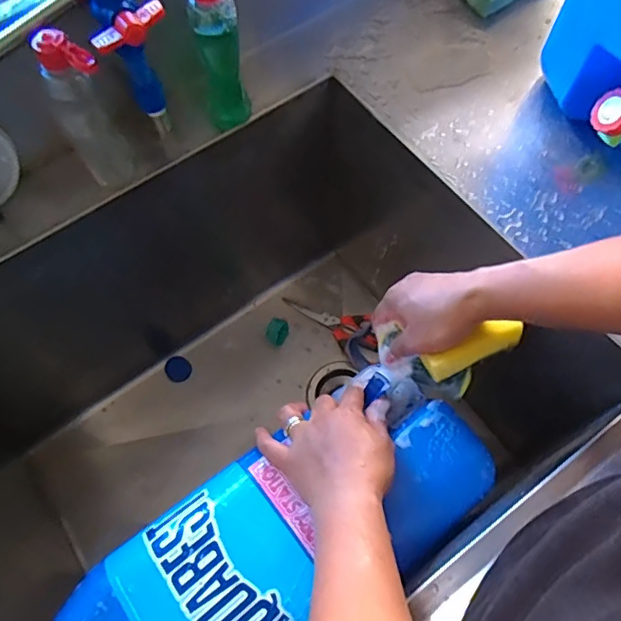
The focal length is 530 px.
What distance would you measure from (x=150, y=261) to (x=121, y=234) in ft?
0.201

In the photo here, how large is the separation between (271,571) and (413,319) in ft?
0.784

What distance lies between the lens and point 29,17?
0.441 m

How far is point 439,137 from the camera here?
0.563 m

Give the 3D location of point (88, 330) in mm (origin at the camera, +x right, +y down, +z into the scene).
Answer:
(-350, 31, 832)

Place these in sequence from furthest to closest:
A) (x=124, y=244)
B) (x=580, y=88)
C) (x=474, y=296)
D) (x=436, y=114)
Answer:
(x=124, y=244), (x=436, y=114), (x=580, y=88), (x=474, y=296)

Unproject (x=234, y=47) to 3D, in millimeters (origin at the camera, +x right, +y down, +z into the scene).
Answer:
(-73, -252, 505)

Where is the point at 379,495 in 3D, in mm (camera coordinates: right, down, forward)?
(52, 139, 397)

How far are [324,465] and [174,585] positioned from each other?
0.153m

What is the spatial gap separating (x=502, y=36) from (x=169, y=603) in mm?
697

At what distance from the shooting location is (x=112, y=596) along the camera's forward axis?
1.377ft

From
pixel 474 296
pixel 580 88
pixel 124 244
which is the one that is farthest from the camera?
pixel 124 244

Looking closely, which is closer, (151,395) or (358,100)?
(358,100)

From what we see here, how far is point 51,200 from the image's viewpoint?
596 mm

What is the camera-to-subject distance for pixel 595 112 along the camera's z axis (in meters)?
0.512

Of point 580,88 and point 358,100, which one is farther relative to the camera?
point 358,100

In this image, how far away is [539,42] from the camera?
2.050ft

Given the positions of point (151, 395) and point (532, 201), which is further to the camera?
point (151, 395)

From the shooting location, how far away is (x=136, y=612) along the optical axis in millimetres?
412

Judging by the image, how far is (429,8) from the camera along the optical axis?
0.652m

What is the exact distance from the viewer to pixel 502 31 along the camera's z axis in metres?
0.642

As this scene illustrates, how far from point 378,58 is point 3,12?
384mm

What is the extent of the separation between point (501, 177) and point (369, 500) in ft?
1.147
